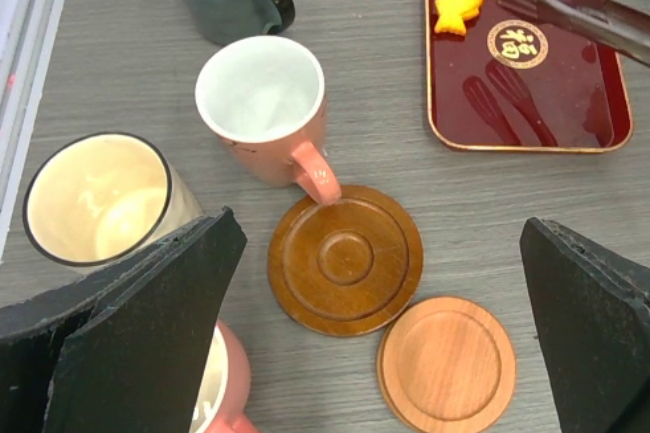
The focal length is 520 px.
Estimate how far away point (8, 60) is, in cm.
50.3
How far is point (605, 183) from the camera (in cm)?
41.7
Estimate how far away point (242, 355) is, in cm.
30.2
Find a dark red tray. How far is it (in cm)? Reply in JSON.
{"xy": [550, 92], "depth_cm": 45.0}
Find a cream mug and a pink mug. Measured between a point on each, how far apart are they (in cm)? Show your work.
Cream mug: pixel (105, 196), depth ≈ 35.7 cm
Pink mug: pixel (261, 101), depth ≈ 38.4 cm
Gap in the image plane ≈ 12.3 cm
Depth gap = 38.4 - 35.7 = 2.7 cm
Distance = √(gap in the image plane² + depth gap²) = √(12.3² + 2.7²) = 12.6 cm
